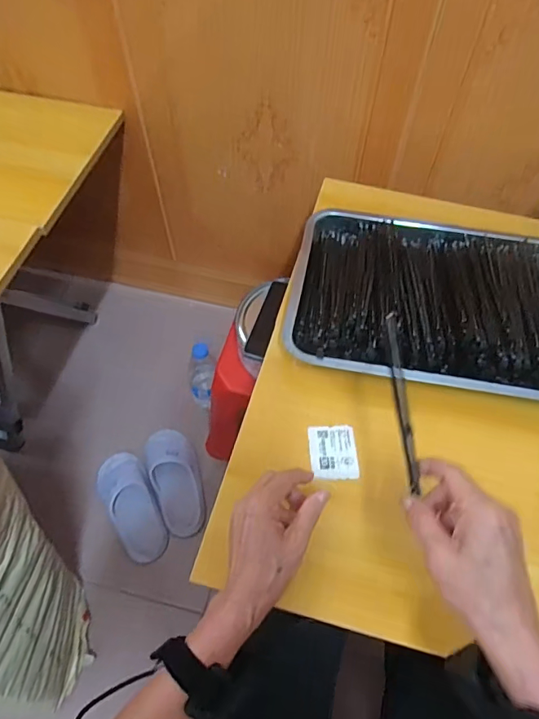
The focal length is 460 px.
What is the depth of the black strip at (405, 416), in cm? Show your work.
Edge pixels: (388, 313), (416, 497)
Physical span: about 15.6 cm
Span in pixels = sqrt((416 - 388)^2 + (497 - 313)^2) = 186 px
Depth = focal length * physical span / span in pixels = 460 * 15.6 / 186 = 38.6 cm
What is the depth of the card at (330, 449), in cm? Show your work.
Edge pixels: (334, 425), (334, 480)
Physical span: about 5.9 cm
Span in pixels = 480 - 425 = 55 px
Depth = focal length * physical span / span in pixels = 460 * 5.9 / 55 = 49.3 cm
